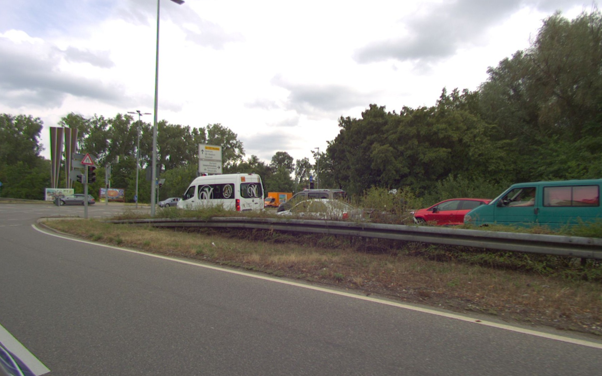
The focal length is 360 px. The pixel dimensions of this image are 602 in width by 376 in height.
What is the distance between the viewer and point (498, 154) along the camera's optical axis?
3262 cm

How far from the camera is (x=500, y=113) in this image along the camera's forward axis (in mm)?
34982

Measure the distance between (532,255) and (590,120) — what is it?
103 feet

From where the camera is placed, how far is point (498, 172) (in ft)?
107

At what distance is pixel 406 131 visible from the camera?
31.5 metres

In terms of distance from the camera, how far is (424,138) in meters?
35.0

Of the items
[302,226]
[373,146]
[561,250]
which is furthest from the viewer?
[373,146]

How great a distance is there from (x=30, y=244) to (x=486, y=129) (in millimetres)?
34251

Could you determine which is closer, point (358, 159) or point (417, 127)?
point (417, 127)

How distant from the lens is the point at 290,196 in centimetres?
934

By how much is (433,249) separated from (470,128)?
3065 cm

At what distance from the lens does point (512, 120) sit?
35123 millimetres

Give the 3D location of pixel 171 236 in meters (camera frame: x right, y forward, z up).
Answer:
(-4.70, 12.80, -1.70)

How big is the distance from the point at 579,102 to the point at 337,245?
29.5 metres

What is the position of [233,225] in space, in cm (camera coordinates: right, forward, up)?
(-208, 1084, -111)

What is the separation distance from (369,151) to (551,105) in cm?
1582

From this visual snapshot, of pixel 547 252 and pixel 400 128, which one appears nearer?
pixel 547 252

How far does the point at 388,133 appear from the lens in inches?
1369

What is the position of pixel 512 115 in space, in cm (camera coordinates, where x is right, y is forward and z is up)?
(2096, 3533, 696)

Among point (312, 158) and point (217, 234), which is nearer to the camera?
point (217, 234)

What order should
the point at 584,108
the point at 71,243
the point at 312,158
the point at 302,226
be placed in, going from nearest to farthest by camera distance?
the point at 302,226 < the point at 71,243 < the point at 584,108 < the point at 312,158

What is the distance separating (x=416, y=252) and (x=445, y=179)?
100 ft

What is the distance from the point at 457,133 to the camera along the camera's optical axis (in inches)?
1218
